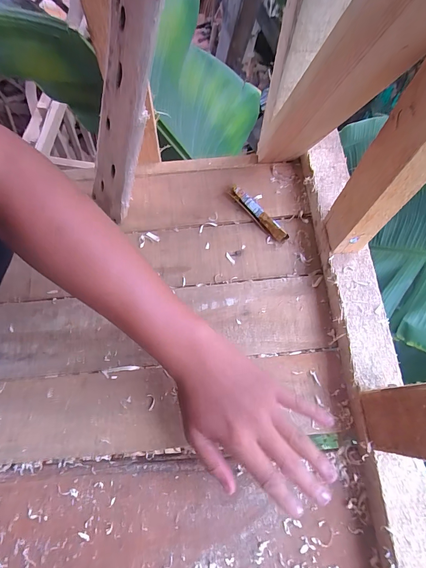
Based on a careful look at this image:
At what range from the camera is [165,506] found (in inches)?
12.92

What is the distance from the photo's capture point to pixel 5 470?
1.127ft

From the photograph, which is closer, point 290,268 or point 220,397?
point 220,397

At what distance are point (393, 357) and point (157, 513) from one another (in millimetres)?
286

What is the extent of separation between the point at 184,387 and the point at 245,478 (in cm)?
13.4

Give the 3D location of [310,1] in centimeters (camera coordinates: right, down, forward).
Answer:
(9.3, -26.7, 31.1)

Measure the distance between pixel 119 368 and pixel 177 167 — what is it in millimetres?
283

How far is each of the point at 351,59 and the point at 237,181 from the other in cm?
24.4

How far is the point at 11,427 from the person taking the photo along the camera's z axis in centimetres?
35.1

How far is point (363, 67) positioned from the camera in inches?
8.56

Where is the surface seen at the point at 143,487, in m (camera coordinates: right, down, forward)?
(-0.071, 0.207, 0.335)

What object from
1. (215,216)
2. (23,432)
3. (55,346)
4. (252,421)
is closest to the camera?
(252,421)

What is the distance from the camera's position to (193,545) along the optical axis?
317mm

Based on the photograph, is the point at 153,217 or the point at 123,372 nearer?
the point at 123,372

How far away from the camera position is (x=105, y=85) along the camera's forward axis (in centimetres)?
29.5

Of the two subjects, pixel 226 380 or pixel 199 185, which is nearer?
pixel 226 380

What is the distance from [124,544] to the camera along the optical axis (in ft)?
1.042

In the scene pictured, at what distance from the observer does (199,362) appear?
11.02 inches

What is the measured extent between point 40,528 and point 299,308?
1.154 feet

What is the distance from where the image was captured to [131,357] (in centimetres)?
37.9

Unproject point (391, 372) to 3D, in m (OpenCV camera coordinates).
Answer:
(0.180, 0.090, 0.331)

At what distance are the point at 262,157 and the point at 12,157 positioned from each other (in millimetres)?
307

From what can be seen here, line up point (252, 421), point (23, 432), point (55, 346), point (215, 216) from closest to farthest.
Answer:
point (252, 421), point (23, 432), point (55, 346), point (215, 216)
